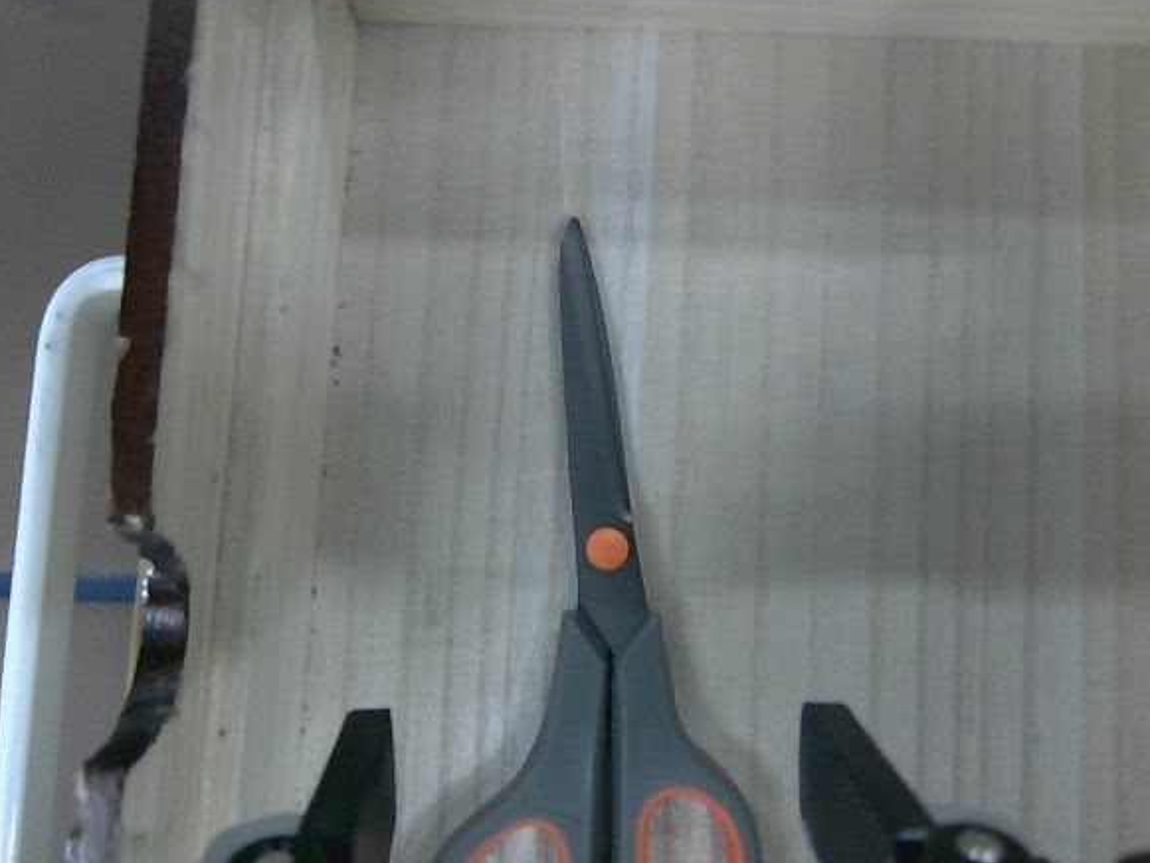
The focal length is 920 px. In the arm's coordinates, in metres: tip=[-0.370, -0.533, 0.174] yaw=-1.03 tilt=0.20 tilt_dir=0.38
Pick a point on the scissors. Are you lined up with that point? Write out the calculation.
Scissors: pixel (616, 755)
Where the gripper would land: (571, 698)
Offset right in the picture ~ 0.010 m
Offset up in the picture ~ -0.012 m
Picture right, in the arm's axes = (cos(yaw), sin(yaw)) = (cos(-1.03), sin(-1.03)) = (0.515, -0.857)
Picture up, in the arm's axes = (-sin(yaw), cos(yaw)) = (0.857, 0.515)
Move = offset right * picture right + offset up * picture up = 0.010 * (0.515, -0.857) + (-0.012) * (0.857, 0.515) = (-0.005, -0.015) m
New position = tip + move = (-0.370, -0.533) + (-0.005, -0.015) = (-0.375, -0.548) m
Length of the move = sqrt((-0.005)**2 + (-0.015)**2) = 0.016 m
Lined up (within 0.02 m)? 0.016 < 0.02, so yes
